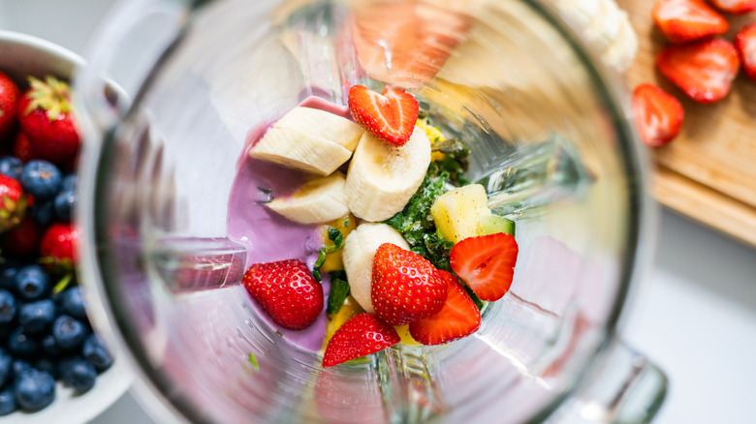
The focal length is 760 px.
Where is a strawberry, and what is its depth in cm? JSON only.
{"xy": [49, 120], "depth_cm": 32.3}
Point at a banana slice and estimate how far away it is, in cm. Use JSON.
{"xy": [309, 141], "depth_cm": 25.4}
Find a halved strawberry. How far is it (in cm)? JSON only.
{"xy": [404, 286], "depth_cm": 24.6}
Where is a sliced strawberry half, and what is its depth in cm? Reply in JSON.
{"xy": [701, 68], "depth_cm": 38.6}
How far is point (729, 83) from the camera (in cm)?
39.6
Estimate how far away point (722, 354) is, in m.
0.410
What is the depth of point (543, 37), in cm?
22.3
